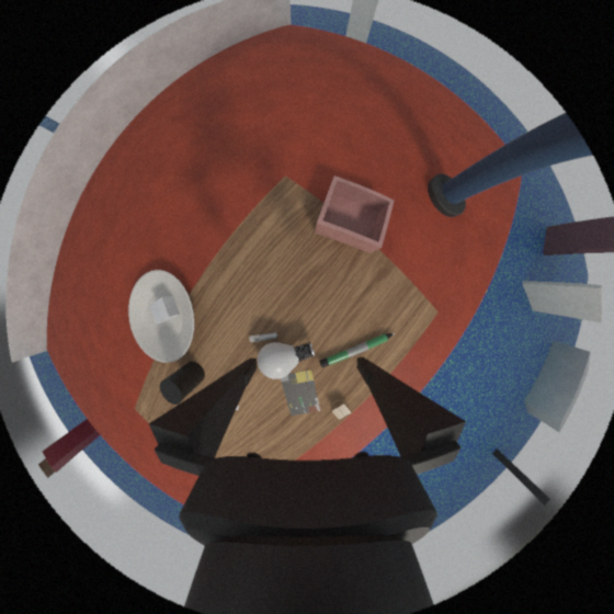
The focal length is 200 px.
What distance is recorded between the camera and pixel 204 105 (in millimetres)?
258

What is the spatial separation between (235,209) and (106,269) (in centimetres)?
35.0

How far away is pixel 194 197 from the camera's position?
287 mm

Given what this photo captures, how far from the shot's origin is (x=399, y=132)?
0.28m

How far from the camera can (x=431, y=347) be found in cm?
32.3

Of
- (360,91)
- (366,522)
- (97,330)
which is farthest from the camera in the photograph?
(97,330)

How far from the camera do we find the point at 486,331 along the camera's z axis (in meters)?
1.06

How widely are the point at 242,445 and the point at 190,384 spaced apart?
0.19 m

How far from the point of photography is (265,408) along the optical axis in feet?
1.08

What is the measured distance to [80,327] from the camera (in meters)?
0.31

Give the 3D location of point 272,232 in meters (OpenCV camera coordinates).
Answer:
(-0.054, -0.116, 0.298)

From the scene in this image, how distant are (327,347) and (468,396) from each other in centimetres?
160.1

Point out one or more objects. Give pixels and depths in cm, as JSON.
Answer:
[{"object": "card", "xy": [300, 393], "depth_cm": 32.5}, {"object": "block", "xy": [340, 408], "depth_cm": 30.5}, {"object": "bin", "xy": [354, 215], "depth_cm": 29.4}, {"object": "cube", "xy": [163, 309], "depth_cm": 26.9}, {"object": "bulb", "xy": [282, 357], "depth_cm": 26.9}, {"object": "marker", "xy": [355, 350], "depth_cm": 30.6}]

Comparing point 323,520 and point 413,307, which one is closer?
point 323,520

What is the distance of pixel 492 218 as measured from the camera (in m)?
0.30

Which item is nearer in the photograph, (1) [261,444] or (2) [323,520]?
(2) [323,520]

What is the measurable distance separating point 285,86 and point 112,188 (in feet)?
1.61

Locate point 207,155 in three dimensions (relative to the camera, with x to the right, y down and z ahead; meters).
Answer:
(-0.192, -0.293, 0.278)
